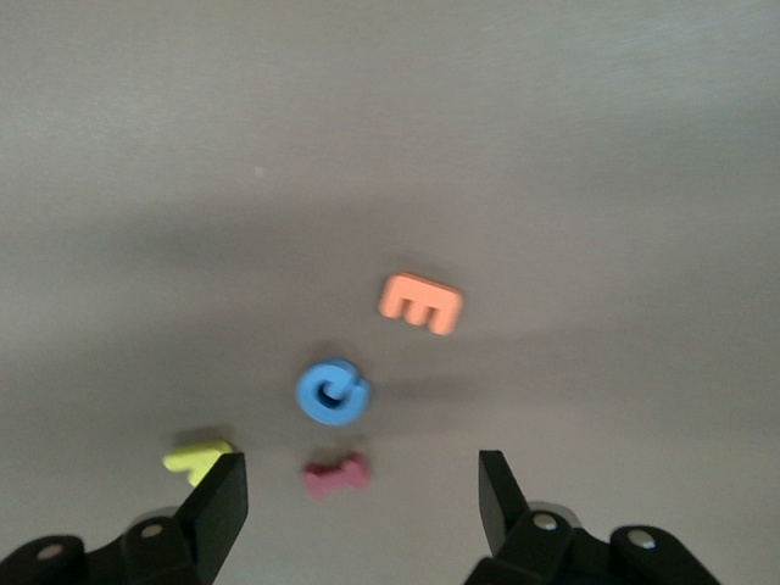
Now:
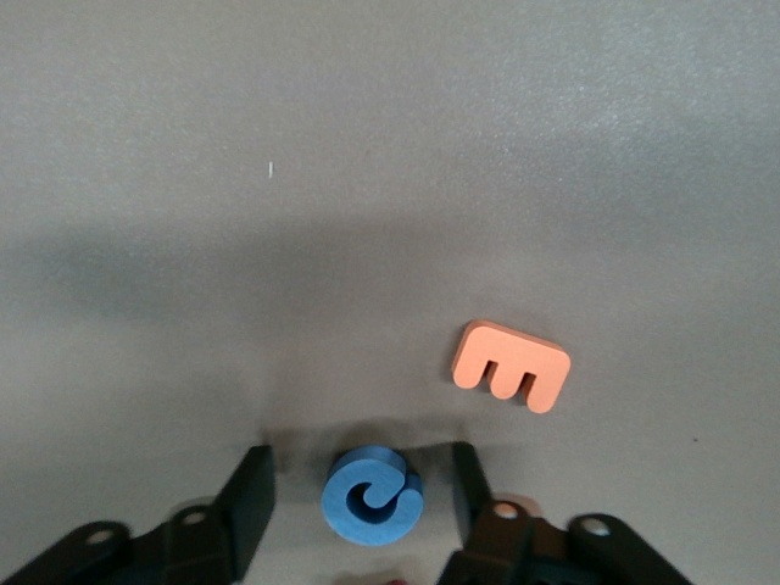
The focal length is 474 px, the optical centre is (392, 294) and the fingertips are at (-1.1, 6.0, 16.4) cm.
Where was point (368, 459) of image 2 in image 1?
[329, 366]
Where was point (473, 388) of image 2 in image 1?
[395, 317]
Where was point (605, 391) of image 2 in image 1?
[488, 321]
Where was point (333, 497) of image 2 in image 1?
[305, 392]
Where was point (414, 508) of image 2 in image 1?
[363, 400]
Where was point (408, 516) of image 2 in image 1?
[358, 405]
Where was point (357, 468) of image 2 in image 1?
[321, 372]
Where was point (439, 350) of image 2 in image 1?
[373, 292]
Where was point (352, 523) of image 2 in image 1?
[319, 409]
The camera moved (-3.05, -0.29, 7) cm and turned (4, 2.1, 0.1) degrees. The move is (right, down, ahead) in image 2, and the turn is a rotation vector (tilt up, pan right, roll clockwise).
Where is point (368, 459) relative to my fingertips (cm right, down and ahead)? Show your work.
Match in image 1: (329, 366)
Lens distortion: small
With the camera's turn undone = (329, 366) rotated by (-4, -2.1, -0.1) degrees = (310, 401)
Parallax in x = 310 - 368 = -58 px
Pixels from centre = 310 - 392 = -82 px
Depth = (focal length · move right - pixels from centre · move ahead) / parallax = (474 · (-3.05) - (-82) · 7) / (-58) = (-1445.7 - (-574)) / (-58) = -871.7 / (-58) = 15.0 cm
Right of the camera = (x - centre x) · depth / focal length = (368 - 392) · 15.0 / 474 = -0.8 cm
Down from the camera = (y - centre y) · depth / focal length = (459 - 294) · 15.0 / 474 = 5.2 cm
From the fingertips = (right, down, depth) - fingertips = (-0.8, 5.2, 15.0) - (-1.1, 6.0, 16.4) = (0.3, -0.8, -1.4) cm
Between the fingers? yes
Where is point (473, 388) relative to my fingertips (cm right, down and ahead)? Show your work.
Match in image 1: (395, 317)
Lens distortion: small
With the camera's turn undone = (395, 317) rotated by (-4, -2.1, -0.1) degrees = (378, 350)
Parallax in x = 378 - 473 = -95 px
Pixels from centre = 378 - 392 = -14 px
Depth = (focal length · move right - pixels from centre · move ahead) / parallax = (474 · (-3.05) - (-14) · 7) / (-95) = (-1445.7 - (-98)) / (-95) = -1347.7 / (-95) = 14.2 cm
Right of the camera = (x - centre x) · depth / focal length = (473 - 392) · 14.2 / 474 = 2.4 cm
Down from the camera = (y - centre y) · depth / focal length = (388 - 294) · 14.2 / 474 = 2.8 cm
From the fingertips = (right, down, depth) - fingertips = (2.4, 2.8, 14.2) - (-1.1, 6.0, 16.4) = (3.5, -3.2, -2.2) cm
Between the fingers? no
